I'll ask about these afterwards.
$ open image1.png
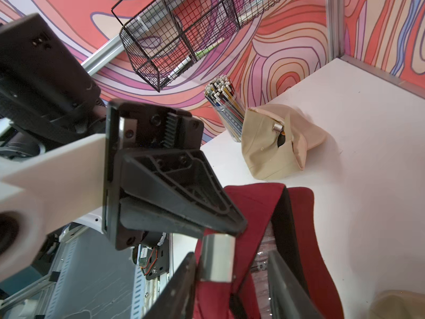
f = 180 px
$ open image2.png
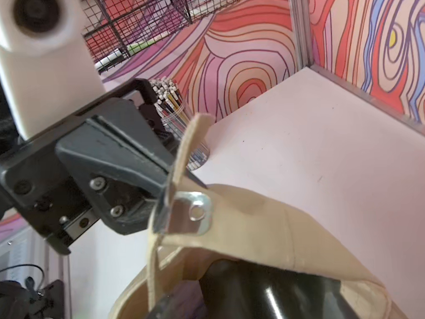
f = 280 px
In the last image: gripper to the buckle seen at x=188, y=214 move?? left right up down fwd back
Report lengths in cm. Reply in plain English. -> The buckle seen at x=188, y=214 is 2.8 cm left, 1.4 cm up and 2.8 cm forward.
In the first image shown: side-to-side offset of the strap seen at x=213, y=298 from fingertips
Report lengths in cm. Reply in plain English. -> 1.0 cm left.
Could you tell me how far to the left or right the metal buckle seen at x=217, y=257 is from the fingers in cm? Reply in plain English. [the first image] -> Roughly 0.8 cm left for the metal buckle seen at x=217, y=257.
